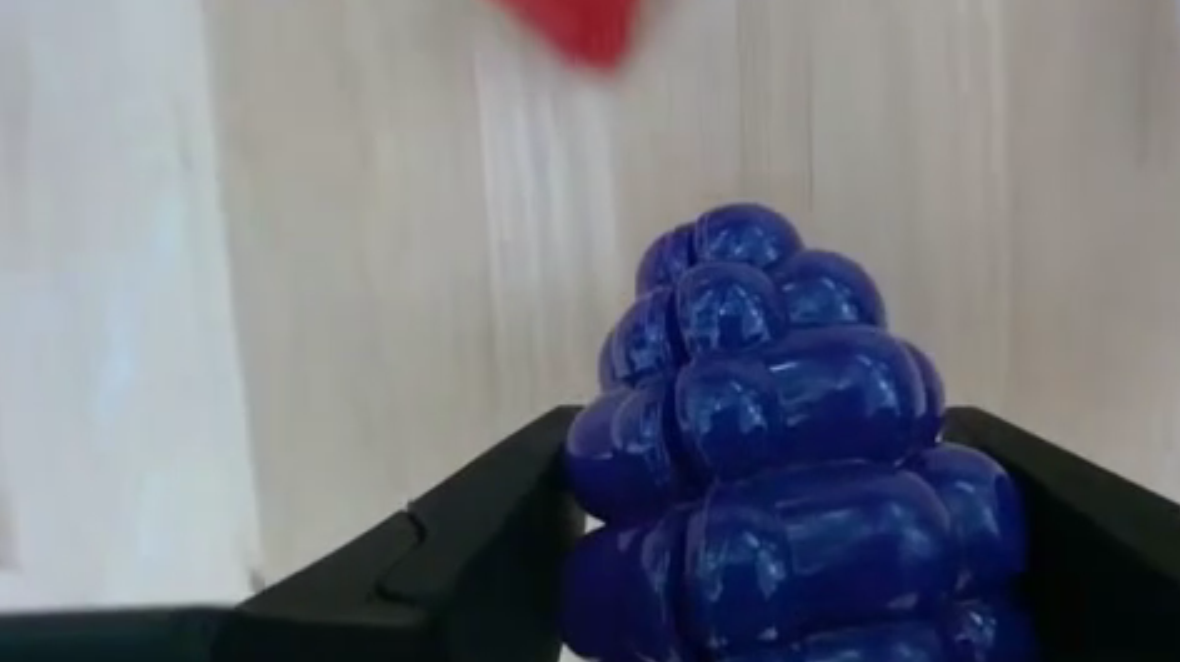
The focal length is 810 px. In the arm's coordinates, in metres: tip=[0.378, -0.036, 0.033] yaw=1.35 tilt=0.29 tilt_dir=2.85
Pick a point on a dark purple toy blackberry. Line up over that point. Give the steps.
Dark purple toy blackberry: pixel (791, 613)
Where the gripper would land: (776, 450)
Error right in the image ~ -0.003 m
Error up in the image ~ -0.005 m
Image right, in the arm's axes = (cos(yaw), sin(yaw)) = (cos(1.35), sin(1.35)) = (0.219, 0.976)
Image up, in the arm's axes = (-sin(yaw), cos(yaw)) = (-0.976, 0.219)
Move = error right * image right + error up * image up = -0.003 * (0.219, 0.976) + (-0.005) * (-0.976, 0.219) = (0.004, -0.004) m
New position = tip + move = (0.378, -0.036) + (0.004, -0.004) = (0.382, -0.040) m
Distance to move = sqrt(0.004**2 + (-0.004)**2) = 0.006 m
Lined up to begin with (within 0.02 m)? 0.006 < 0.02, so yes
